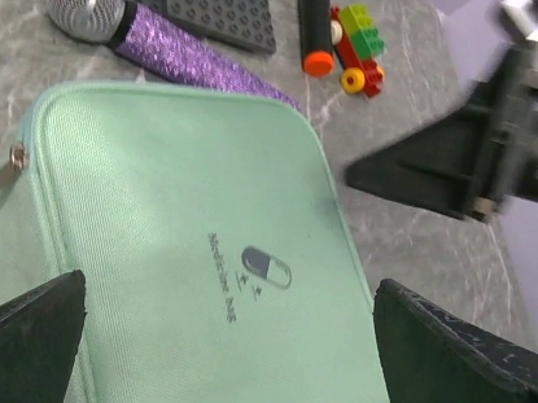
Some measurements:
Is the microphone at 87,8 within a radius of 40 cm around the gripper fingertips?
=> yes
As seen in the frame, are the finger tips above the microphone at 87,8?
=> no
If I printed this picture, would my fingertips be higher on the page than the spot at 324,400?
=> yes
